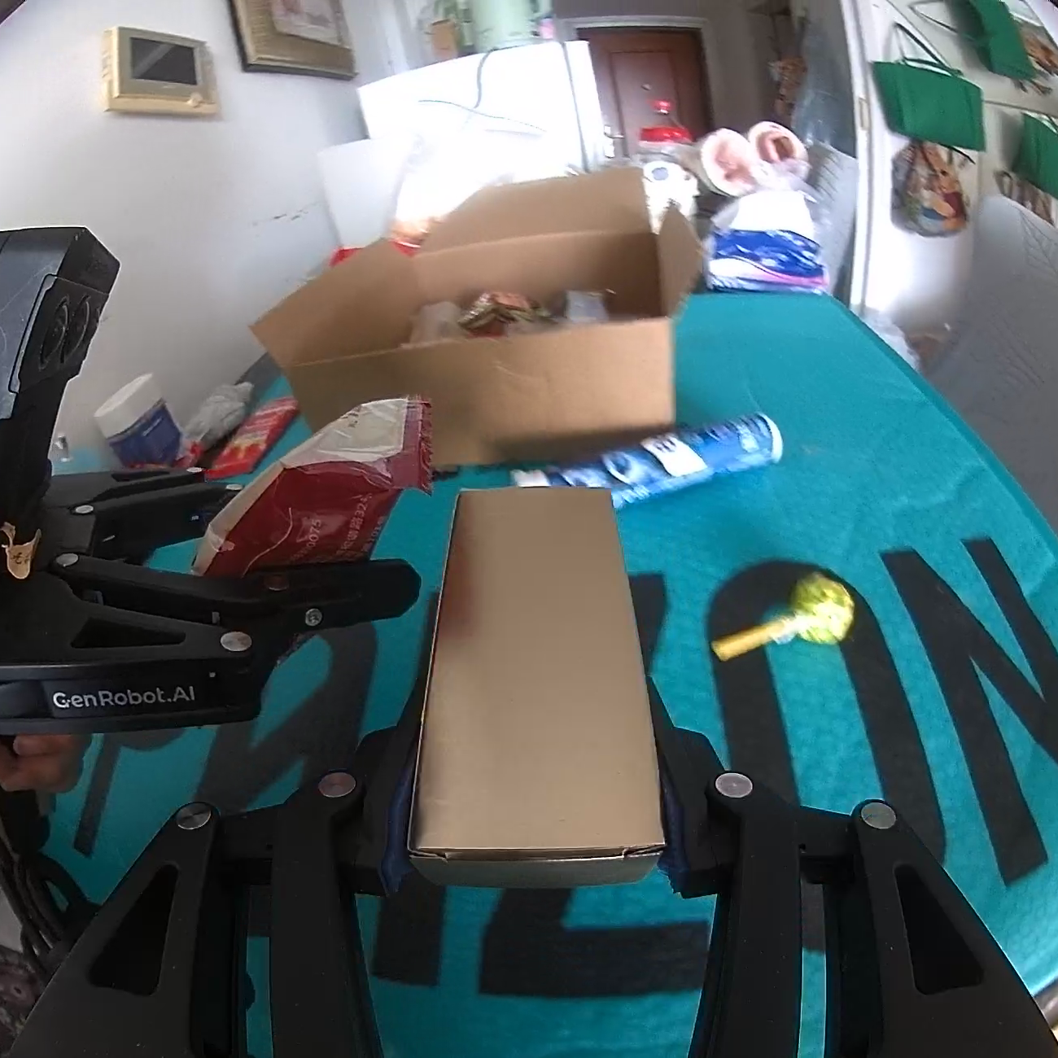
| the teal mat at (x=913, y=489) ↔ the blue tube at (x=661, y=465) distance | 0.16m |
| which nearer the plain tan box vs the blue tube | The plain tan box |
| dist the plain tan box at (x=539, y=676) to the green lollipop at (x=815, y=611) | 0.14m |
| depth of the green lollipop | 0.18m |
